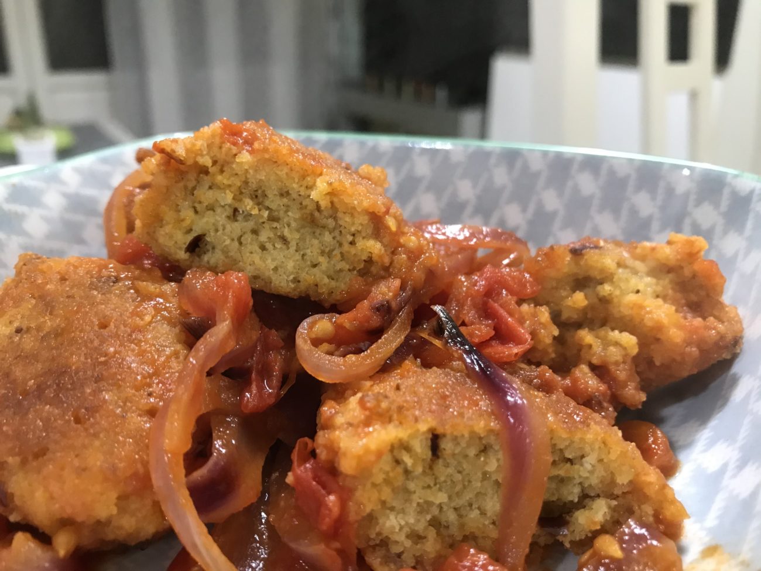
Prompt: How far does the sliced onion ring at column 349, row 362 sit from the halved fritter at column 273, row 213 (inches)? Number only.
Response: 1.2

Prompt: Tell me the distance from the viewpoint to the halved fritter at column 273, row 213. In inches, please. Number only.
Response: 7.0

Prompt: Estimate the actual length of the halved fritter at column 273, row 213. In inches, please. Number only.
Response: 2.0

